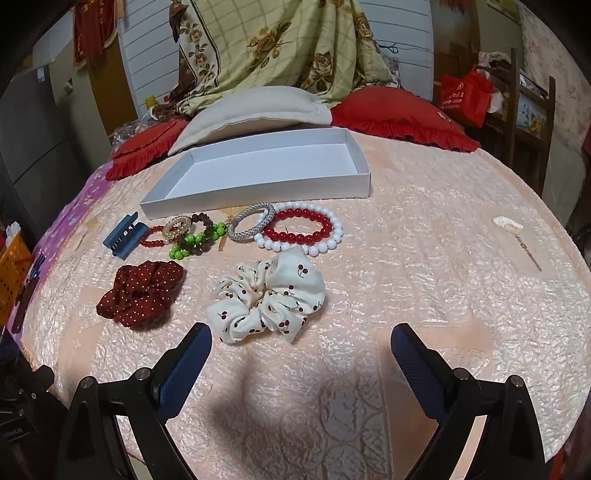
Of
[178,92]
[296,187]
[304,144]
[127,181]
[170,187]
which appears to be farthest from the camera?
[178,92]

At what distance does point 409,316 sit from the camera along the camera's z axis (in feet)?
0.529

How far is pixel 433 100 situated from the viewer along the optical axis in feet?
2.876

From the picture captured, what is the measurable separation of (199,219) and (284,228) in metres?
0.117

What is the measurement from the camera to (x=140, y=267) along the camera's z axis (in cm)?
19.7

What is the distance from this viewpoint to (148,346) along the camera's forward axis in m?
0.165

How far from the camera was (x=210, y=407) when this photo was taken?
0.429 ft

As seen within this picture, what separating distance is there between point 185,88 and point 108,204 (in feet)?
2.720

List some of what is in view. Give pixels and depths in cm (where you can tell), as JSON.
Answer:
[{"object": "small shell hairpin", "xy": [511, 229]}, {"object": "dark red dotted scrunchie", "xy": [142, 291], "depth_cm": 18.7}, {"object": "empty white box", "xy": [258, 173], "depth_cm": 33.9}, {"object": "grey pillow", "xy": [255, 107], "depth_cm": 43.9}, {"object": "white cherry-print scrunchie", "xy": [267, 295], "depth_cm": 15.4}, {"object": "silver bangle", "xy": [251, 221]}]

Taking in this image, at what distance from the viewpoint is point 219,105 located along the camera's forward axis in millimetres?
475

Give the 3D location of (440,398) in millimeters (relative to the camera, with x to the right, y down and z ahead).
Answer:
(50, 47, 57)

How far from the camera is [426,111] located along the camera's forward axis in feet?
1.261

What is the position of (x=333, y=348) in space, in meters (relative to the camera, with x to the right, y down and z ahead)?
(0.026, 0.062, 0.154)

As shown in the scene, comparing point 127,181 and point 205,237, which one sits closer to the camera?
point 205,237

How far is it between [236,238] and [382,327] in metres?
0.170

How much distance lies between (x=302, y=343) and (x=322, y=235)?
11.2 cm

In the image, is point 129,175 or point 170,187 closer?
point 170,187

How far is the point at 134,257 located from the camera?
25.0cm
